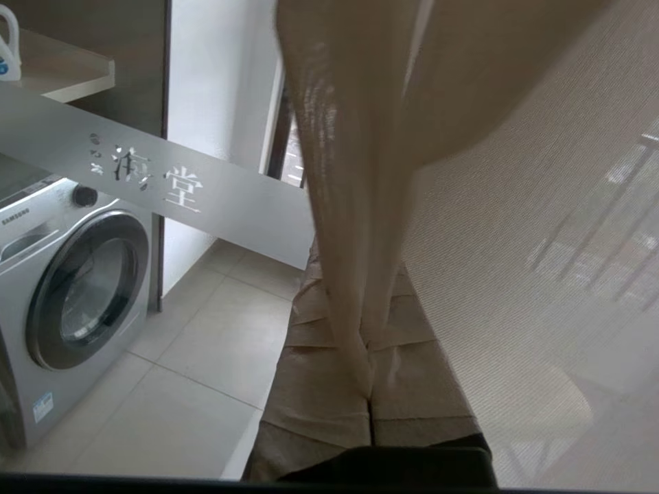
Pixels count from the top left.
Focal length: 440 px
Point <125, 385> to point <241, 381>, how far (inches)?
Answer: Approximately 15.9in.
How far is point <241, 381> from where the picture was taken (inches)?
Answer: Roughly 63.9in.
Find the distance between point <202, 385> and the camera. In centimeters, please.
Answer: I'd say 157.5cm.
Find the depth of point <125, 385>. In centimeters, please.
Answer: 150.0cm.
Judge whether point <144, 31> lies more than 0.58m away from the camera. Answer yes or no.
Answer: Yes
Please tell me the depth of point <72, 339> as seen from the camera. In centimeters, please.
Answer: Close to 120.8cm.
